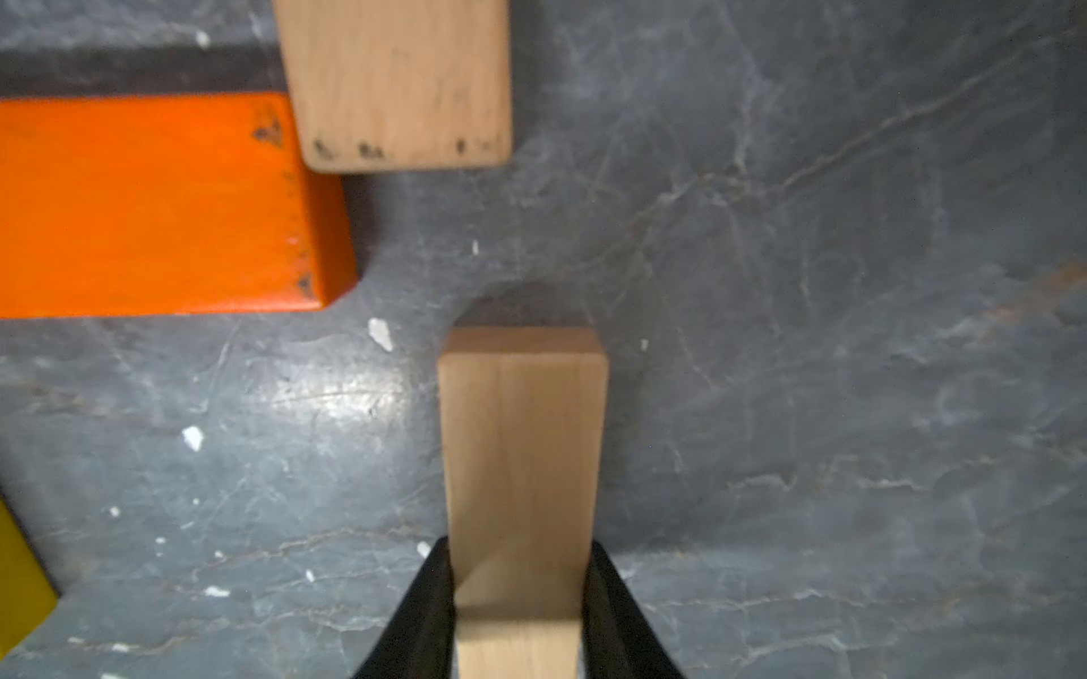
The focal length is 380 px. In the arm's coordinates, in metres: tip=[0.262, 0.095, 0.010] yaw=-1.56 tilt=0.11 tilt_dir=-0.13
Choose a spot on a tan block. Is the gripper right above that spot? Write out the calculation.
Tan block: pixel (525, 439)
Where the gripper would land: (526, 556)
Error right in the picture ≈ -0.001 m
Error up in the picture ≈ 0.040 m
Picture right, in the arm's axes = (cos(yaw), sin(yaw)) = (cos(-1.56), sin(-1.56)) = (0.011, -1.000)
Picture up, in the arm's axes = (-sin(yaw), cos(yaw)) = (1.000, 0.011)
Move = error right * picture right + error up * picture up = -0.001 * (0.011, -1.000) + 0.040 * (1.000, 0.011) = (0.040, 0.001) m
New position = tip + move = (0.262, 0.095) + (0.040, 0.001) = (0.302, 0.096) m
Length of the move = sqrt(0.040^2 + 0.001^2) = 0.040 m
Lined up (within 0.02 m)? 0.040 >= 0.02, so no
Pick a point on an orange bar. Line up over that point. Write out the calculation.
Orange bar: pixel (154, 205)
Where the gripper would land: (526, 556)
Error right in the picture ≈ -0.056 m
Error up in the picture ≈ 0.078 m
Picture right, in the arm's axes = (cos(yaw), sin(yaw)) = (cos(-1.56), sin(-1.56)) = (0.011, -1.000)
Picture up, in the arm's axes = (-sin(yaw), cos(yaw)) = (1.000, 0.011)
Move = error right * picture right + error up * picture up = -0.056 * (0.011, -1.000) + 0.078 * (1.000, 0.011) = (0.077, 0.057) m
New position = tip + move = (0.262, 0.095) + (0.077, 0.057) = (0.339, 0.152) m
Length of the move = sqrt(0.077^2 + 0.057^2) = 0.096 m
Lined up to begin with (within 0.02 m)? 0.096 >= 0.02, so no
